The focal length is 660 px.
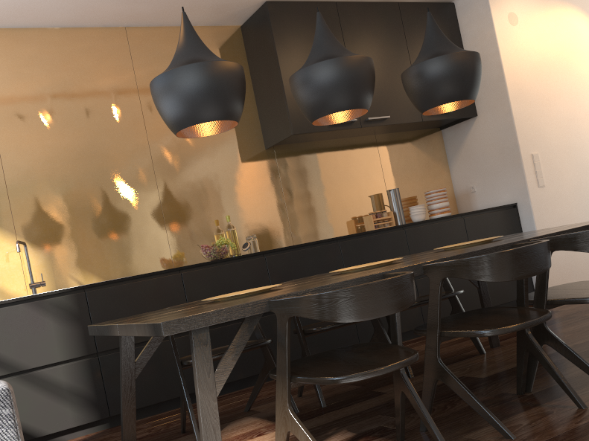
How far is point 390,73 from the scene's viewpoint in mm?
5671

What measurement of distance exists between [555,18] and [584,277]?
2.36 m

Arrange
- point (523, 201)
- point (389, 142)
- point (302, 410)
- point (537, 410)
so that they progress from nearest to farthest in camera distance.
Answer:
point (537, 410)
point (302, 410)
point (523, 201)
point (389, 142)

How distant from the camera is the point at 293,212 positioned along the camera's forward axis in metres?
5.55

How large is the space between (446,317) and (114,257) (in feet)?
8.98

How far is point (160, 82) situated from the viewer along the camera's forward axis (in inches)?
106

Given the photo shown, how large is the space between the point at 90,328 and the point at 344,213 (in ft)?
10.6

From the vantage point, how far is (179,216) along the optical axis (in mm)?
5043

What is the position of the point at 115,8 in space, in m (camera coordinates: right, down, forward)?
(-1.27, -1.50, 4.71)

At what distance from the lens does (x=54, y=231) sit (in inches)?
180

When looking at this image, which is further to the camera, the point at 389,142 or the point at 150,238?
the point at 389,142

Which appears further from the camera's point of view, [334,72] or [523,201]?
[523,201]

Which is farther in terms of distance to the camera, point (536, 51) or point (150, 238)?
point (536, 51)

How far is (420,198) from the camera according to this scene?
20.5ft

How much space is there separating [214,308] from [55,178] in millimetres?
2836

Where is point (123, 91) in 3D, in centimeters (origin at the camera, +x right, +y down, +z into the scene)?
(-129, -97, 498)

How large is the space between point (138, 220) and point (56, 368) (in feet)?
4.69

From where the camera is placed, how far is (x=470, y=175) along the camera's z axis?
6.27 metres

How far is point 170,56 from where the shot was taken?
5.22m

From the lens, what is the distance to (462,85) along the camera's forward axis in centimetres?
340

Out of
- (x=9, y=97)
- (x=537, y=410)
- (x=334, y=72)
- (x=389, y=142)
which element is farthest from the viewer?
(x=389, y=142)

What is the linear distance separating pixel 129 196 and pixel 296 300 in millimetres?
3049

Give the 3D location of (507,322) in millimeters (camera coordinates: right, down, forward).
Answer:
(814, 392, 2550)
